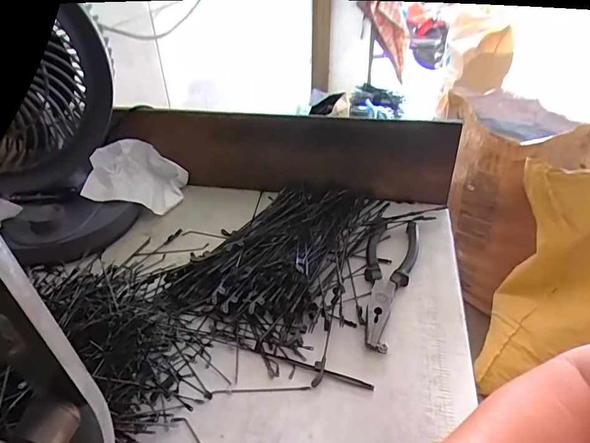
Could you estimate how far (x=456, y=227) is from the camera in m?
1.198

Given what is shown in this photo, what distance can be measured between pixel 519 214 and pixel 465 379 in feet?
2.778

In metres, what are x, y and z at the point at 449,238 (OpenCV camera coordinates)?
(0.181, 0.019, 0.492)

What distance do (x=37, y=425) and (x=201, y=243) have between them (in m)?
0.359

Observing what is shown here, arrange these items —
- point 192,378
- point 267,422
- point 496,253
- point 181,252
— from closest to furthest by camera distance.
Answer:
point 267,422 < point 192,378 < point 181,252 < point 496,253

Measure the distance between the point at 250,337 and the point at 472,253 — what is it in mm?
972

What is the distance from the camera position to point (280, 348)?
1.254 feet

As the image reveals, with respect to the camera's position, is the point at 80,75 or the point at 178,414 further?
the point at 80,75

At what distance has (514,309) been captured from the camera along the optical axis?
3.705 feet

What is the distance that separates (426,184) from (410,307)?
199 millimetres

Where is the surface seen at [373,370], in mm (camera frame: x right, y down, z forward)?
(68, 130, 366)

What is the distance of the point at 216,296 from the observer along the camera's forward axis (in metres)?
0.396

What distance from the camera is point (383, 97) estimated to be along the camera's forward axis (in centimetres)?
178.4

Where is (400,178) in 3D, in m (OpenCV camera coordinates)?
(0.139, -0.057, 0.557)

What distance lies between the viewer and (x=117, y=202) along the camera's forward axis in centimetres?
51.6

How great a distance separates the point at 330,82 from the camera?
2469mm

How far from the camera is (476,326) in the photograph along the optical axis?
1.282m

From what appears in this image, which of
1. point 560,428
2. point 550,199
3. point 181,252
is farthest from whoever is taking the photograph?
point 550,199

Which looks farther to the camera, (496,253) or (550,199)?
(496,253)

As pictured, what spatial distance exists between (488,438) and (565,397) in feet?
0.218

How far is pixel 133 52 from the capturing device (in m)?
0.840

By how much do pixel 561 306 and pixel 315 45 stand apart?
5.948ft

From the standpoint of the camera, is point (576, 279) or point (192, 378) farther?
point (576, 279)
